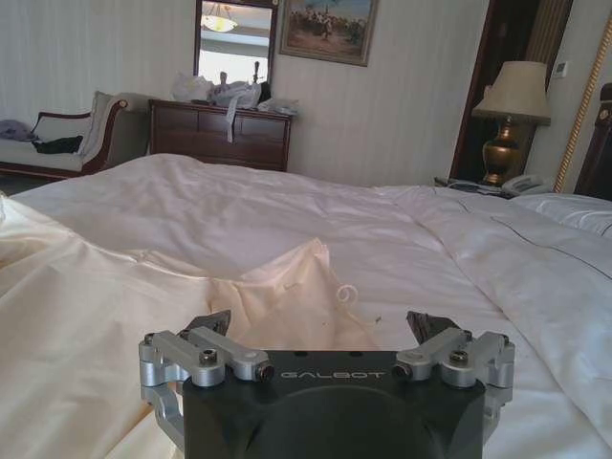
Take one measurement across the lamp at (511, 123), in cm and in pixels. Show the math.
Actual size ≈ 57.1 cm
Edges: (507, 62), (514, 160)
Apparent size = √((514 - 507)² + (160 - 62)²) = 98 px
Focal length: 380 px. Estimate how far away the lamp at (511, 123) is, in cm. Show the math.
Depth = focal length × actual size / apparent size = 380 × 57.1 / 98 = 221.4 cm
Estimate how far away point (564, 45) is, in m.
2.199
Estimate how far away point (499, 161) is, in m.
2.292
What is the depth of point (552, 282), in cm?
58.3
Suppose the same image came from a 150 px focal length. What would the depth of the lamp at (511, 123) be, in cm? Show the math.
Depth = focal length × actual size / apparent size = 150 × 57.1 / 98 = 87.4 cm
